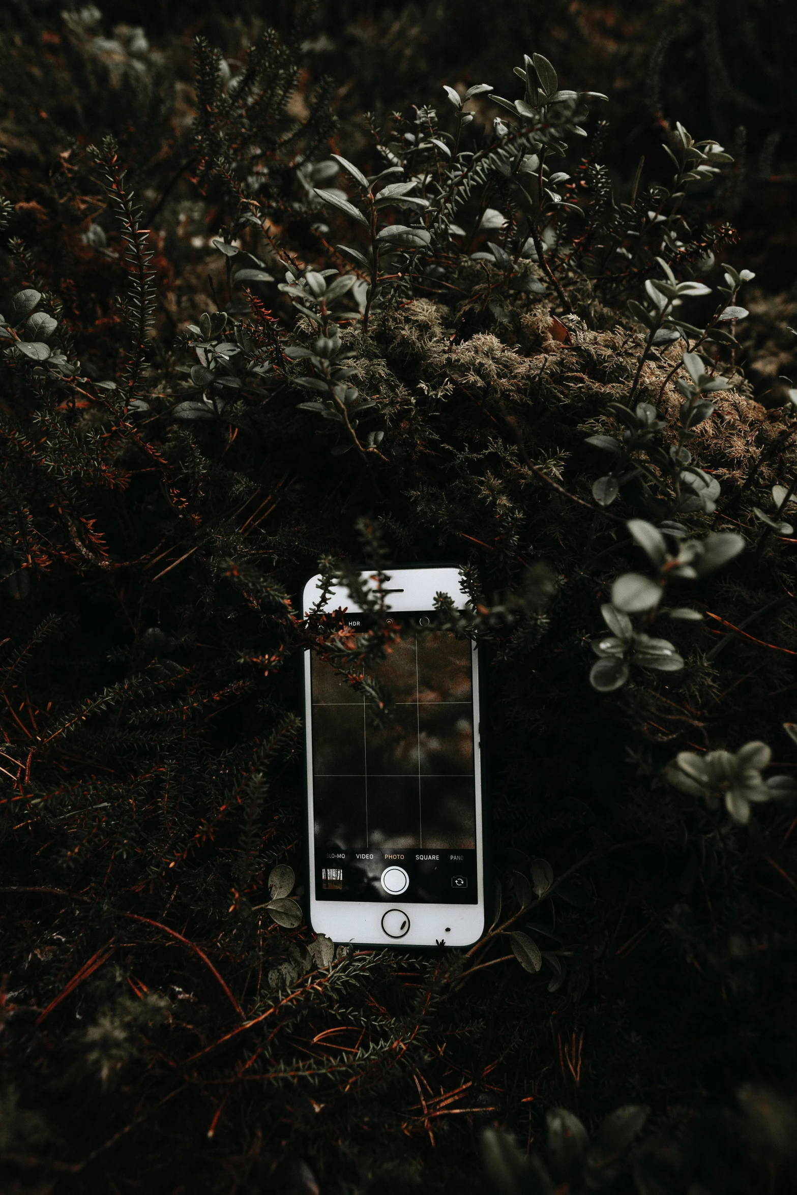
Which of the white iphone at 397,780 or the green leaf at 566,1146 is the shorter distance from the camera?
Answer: green leaf
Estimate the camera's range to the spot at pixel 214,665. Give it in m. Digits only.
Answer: 0.297
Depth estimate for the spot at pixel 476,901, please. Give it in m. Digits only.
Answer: 0.286
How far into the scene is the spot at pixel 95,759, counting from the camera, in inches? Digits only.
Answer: 11.7
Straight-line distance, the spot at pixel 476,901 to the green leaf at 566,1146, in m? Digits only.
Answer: 0.087
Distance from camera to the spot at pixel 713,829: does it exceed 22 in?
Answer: no
